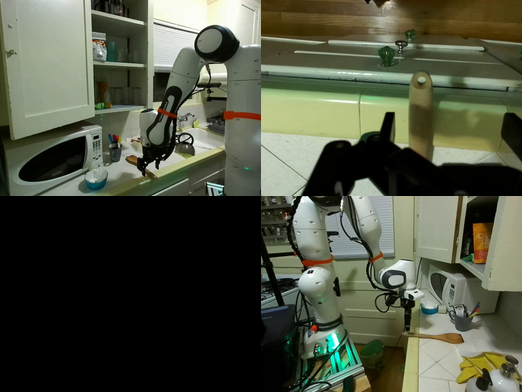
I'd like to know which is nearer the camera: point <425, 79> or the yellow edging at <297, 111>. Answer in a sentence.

Point <425, 79> is closer.

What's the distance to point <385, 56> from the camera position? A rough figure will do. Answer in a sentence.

It's 0.34 metres away.

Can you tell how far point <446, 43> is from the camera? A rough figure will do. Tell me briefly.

About 0.63 metres.

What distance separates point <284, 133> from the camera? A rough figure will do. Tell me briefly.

Around 0.25 metres.

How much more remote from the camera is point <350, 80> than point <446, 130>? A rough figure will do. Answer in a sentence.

Point <350, 80> sits 0.12 metres further back.

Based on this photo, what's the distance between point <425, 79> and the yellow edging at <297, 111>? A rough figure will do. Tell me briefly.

roughly 0.15 metres

